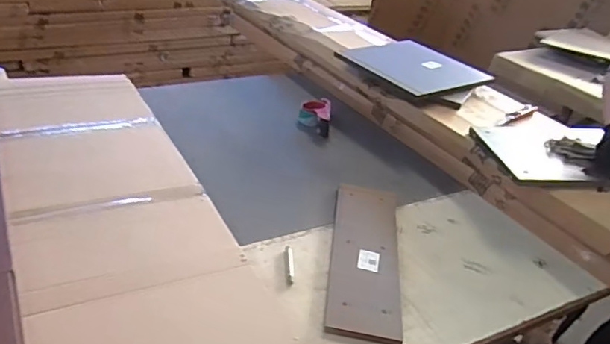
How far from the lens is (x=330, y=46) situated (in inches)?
66.00

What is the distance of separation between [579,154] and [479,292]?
44.8 cm

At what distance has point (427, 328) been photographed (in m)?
0.961

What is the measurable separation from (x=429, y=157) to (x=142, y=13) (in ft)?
5.607

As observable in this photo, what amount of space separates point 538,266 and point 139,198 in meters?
0.838

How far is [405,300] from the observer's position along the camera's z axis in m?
0.998

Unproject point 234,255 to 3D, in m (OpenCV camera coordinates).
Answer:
(-0.121, 0.142, 0.882)

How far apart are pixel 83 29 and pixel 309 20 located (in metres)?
1.117

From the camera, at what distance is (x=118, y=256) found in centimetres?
83.3

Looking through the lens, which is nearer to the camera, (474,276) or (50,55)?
(474,276)

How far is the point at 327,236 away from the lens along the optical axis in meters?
1.124

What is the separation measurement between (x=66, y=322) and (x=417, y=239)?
0.743 m

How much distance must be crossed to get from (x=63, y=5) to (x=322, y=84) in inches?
52.16

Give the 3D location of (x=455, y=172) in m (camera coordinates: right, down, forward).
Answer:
(0.379, 0.001, 1.367)

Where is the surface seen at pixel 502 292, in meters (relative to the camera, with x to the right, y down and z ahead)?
(0.393, 0.242, 1.074)

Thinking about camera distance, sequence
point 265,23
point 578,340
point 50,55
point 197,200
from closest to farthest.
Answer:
1. point 197,200
2. point 578,340
3. point 265,23
4. point 50,55

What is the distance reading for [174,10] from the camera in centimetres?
259.8

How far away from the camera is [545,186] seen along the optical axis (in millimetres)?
1209

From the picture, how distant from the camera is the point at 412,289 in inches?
40.71

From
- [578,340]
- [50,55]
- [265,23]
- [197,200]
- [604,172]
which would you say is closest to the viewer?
[197,200]

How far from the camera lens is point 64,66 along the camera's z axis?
2382 millimetres

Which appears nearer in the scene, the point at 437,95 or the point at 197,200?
the point at 197,200

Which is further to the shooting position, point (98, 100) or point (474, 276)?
point (98, 100)
